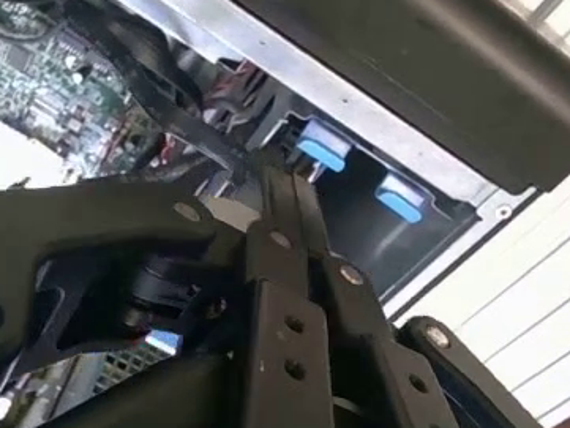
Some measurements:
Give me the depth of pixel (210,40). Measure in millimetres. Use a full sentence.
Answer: The range from the camera to pixel (210,40) is 243 mm.
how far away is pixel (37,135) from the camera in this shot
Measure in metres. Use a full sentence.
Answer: The distance from the camera to pixel (37,135) is 0.360 m.
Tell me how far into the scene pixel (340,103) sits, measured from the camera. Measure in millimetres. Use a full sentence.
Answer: From the lens, pixel (340,103) is about 179 mm away.
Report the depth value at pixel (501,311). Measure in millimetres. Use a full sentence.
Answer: Pixel (501,311) sits 424 mm from the camera.
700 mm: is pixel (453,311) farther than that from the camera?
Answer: No
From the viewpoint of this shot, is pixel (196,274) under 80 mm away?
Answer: No
